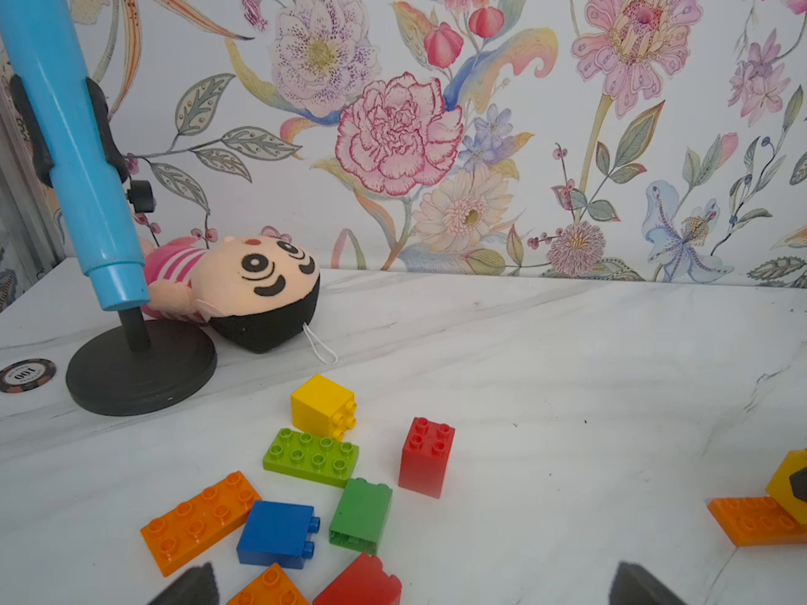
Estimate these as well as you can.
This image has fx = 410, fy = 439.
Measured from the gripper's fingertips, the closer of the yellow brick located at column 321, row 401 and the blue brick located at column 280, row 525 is the blue brick.
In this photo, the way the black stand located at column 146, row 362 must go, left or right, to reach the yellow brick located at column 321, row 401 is right.
